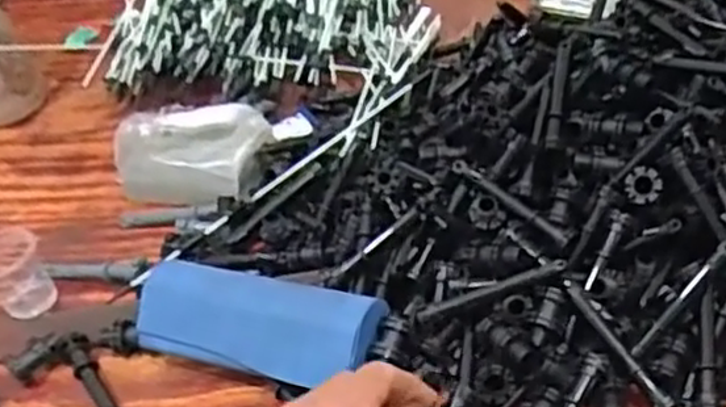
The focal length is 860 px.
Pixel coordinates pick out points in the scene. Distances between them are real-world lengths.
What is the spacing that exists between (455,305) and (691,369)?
14.8 centimetres

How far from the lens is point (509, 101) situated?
614mm

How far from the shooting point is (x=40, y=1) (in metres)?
1.169

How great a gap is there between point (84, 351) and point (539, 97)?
0.361 meters

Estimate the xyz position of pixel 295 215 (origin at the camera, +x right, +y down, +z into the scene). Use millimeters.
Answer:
(-46, 11, 663)

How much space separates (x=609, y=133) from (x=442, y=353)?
0.197m

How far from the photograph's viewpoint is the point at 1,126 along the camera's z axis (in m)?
0.908

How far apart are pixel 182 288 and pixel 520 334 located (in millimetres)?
219

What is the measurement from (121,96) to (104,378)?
34.9cm

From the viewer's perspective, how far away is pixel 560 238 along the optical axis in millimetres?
547

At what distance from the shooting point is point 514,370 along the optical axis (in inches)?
19.70

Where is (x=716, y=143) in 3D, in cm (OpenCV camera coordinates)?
(23.8, -4.2, 55.8)

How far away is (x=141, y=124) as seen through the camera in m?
0.737

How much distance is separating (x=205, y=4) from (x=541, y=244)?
46.8 centimetres

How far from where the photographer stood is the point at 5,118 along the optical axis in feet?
2.976

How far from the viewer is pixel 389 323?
20.66 inches

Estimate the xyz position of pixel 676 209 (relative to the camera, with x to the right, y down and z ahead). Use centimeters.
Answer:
(19.8, 0.2, 52.3)

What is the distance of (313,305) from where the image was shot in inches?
20.93
